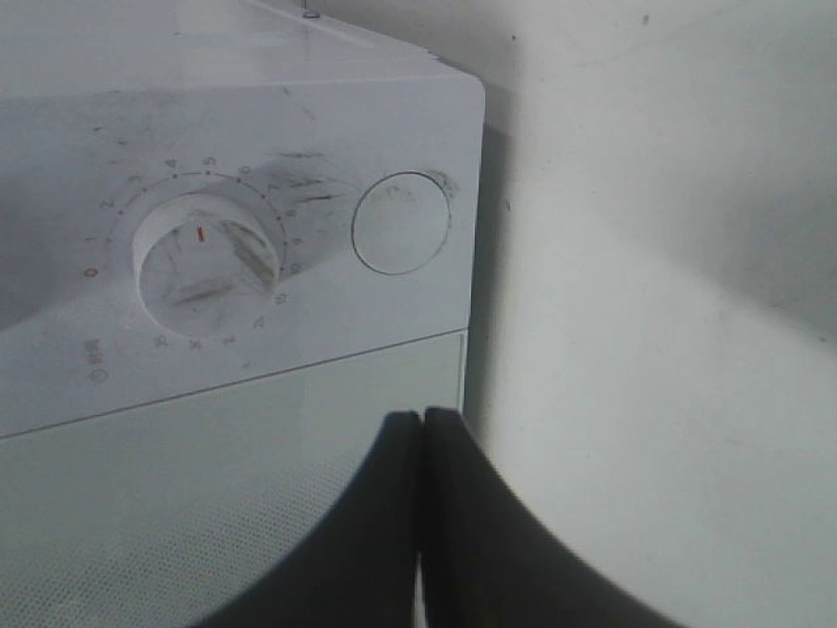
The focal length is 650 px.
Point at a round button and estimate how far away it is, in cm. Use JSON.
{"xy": [402, 219], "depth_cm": 21.1}
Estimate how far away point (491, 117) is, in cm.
23.8
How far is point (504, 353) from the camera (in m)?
0.257
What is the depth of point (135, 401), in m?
0.197
